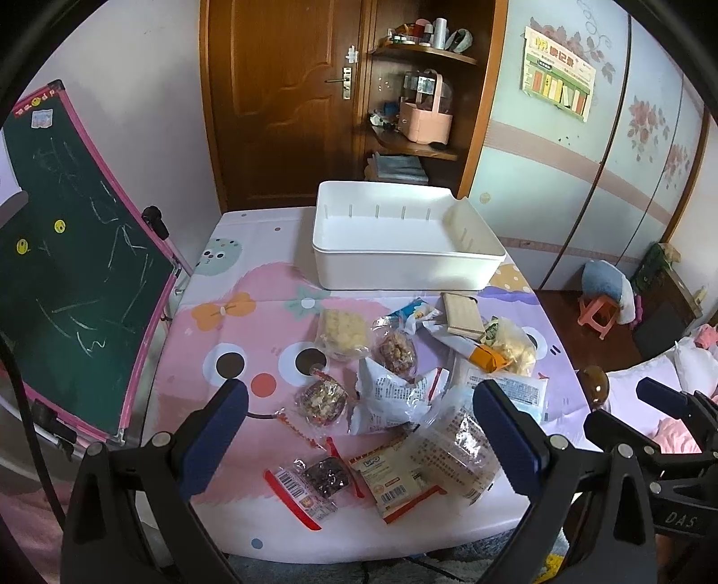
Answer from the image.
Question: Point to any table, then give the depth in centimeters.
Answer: (234, 323), 39.0 centimeters

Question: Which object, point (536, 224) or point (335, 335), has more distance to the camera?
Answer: That's point (536, 224).

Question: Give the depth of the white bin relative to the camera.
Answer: Around 56.7 centimeters.

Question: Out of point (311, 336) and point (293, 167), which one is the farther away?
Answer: It would be point (293, 167).

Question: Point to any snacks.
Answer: (394, 386)

